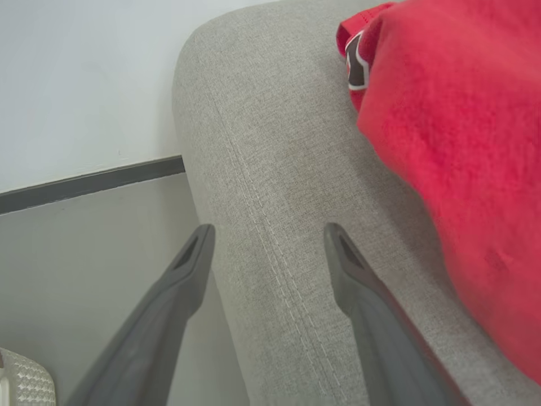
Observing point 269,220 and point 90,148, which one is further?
point 90,148

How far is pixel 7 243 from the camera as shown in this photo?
0.497m

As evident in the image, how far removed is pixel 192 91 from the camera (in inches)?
10.67

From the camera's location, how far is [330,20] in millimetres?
262

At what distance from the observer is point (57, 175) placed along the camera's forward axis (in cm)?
52.2

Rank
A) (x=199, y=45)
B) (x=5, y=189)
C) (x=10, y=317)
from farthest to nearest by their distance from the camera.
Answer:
(x=5, y=189), (x=10, y=317), (x=199, y=45)

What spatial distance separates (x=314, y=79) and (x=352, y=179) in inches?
3.71

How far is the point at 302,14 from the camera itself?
27.8 cm

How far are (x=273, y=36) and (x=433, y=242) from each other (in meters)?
0.222

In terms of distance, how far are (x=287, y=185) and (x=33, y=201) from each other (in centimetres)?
59.0

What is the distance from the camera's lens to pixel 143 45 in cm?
40.1

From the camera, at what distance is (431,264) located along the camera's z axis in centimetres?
12.8

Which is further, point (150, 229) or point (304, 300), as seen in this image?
point (150, 229)

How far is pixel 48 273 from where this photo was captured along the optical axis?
469 mm

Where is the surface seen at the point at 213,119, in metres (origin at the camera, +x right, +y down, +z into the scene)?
(-0.046, -0.067, 0.232)

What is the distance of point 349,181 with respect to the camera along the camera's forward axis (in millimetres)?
161

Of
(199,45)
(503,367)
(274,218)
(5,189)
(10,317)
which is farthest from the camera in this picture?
(5,189)

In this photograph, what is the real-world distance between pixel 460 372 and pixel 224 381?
0.368 m

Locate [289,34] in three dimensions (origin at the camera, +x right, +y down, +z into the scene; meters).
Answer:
(0.018, -0.149, 0.256)

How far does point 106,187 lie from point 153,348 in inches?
23.11

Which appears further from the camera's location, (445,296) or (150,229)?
(150,229)

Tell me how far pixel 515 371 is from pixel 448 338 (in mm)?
28

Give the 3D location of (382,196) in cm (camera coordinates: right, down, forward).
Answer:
(6.2, -0.4, 15.1)
